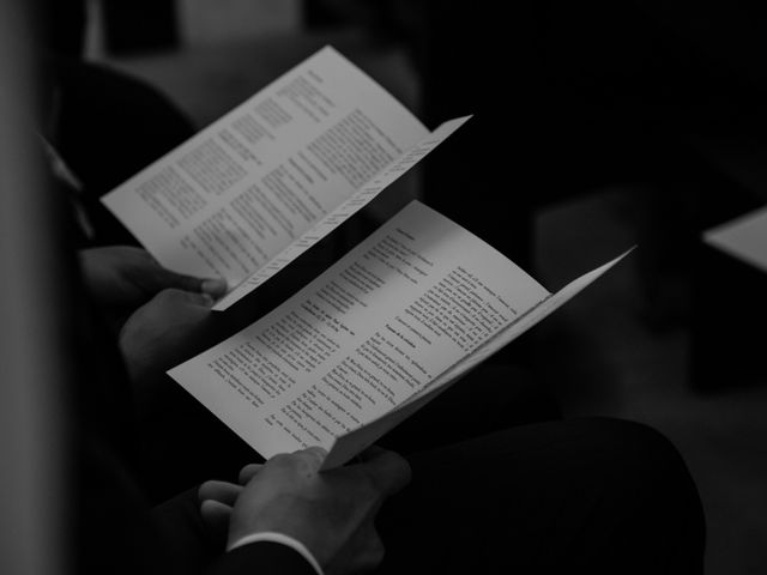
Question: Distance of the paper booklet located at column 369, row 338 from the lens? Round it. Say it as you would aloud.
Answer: one hundred twenty centimetres

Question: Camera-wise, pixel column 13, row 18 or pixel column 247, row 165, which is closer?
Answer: pixel column 13, row 18

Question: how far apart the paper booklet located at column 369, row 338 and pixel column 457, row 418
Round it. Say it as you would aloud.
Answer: thirteen centimetres

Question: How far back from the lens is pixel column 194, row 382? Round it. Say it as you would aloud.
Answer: one hundred twenty centimetres

